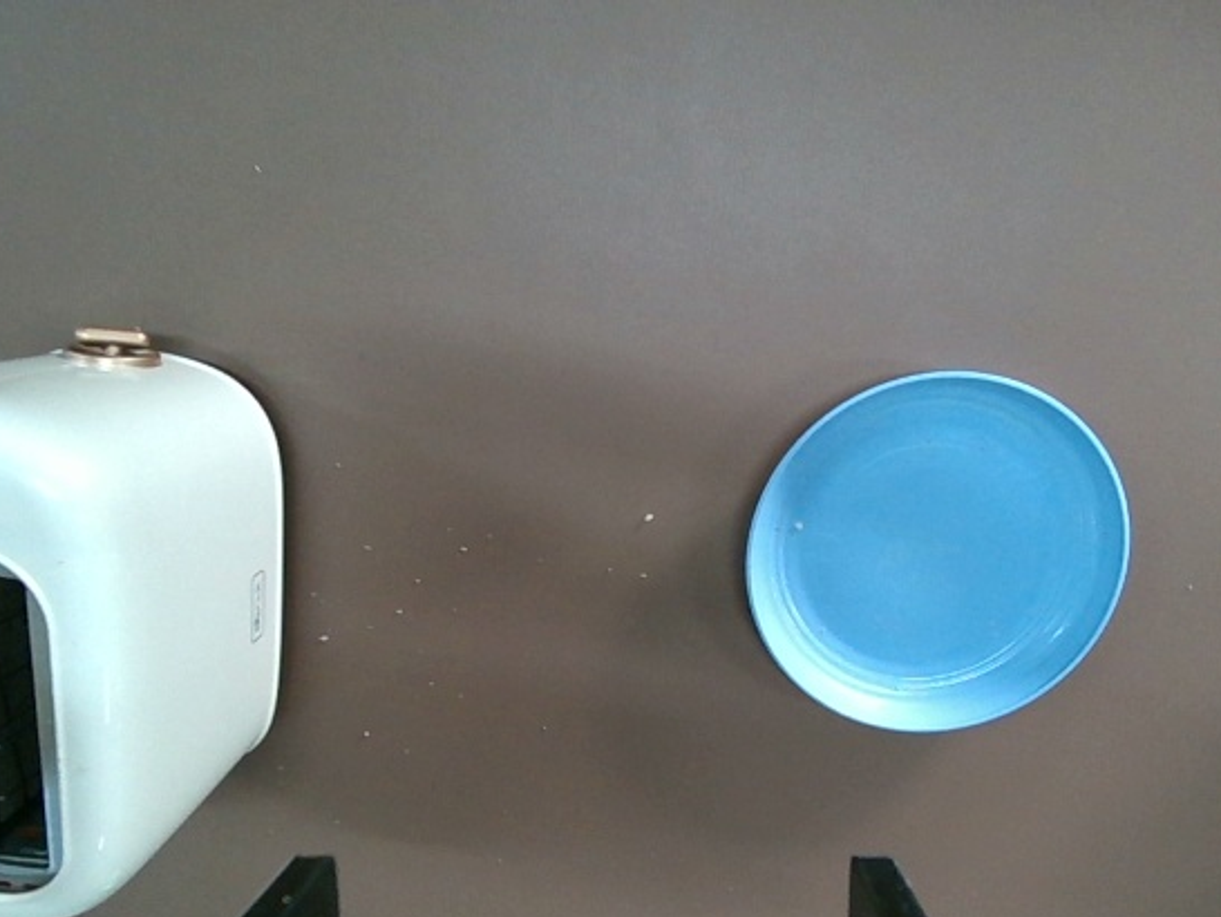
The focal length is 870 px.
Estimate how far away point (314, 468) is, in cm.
46.4
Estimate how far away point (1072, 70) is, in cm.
40.3
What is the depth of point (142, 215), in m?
0.425
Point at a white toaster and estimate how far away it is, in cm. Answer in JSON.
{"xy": [103, 479], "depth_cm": 31.5}
